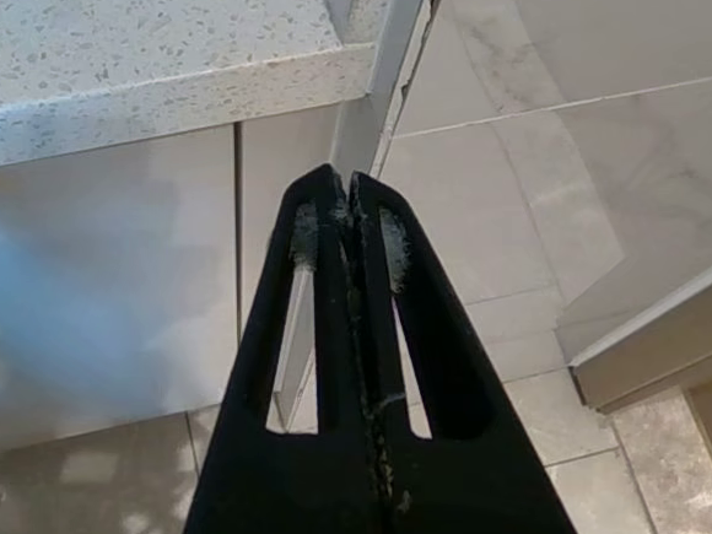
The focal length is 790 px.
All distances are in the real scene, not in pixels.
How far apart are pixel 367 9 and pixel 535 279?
42.8 centimetres

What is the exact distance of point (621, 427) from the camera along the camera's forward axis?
3.828 feet

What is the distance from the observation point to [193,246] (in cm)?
50.2

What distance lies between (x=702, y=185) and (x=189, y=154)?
1.167ft

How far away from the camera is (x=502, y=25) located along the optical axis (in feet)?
0.994

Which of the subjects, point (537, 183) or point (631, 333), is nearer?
point (537, 183)

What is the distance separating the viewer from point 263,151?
0.403m

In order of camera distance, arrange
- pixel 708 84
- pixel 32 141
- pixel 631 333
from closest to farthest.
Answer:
1. pixel 32 141
2. pixel 708 84
3. pixel 631 333

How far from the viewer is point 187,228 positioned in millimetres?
474

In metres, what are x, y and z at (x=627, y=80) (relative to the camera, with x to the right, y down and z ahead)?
(0.124, -0.087, 0.378)

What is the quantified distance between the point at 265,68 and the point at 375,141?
0.074 metres

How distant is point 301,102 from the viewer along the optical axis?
1.110 feet

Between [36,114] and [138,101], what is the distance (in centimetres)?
4.0

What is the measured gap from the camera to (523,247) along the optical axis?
0.592m

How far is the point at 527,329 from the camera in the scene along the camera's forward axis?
0.877 meters

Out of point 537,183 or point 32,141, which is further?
point 537,183

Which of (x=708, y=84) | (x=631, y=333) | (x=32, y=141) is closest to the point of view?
(x=32, y=141)

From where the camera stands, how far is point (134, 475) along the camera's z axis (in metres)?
1.051

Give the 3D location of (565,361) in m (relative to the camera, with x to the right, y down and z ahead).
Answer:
(0.284, 0.130, 1.138)

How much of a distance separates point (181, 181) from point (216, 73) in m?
0.118

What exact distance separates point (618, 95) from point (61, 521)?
916 mm

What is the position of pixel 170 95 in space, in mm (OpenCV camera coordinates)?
(-75, -69, 308)
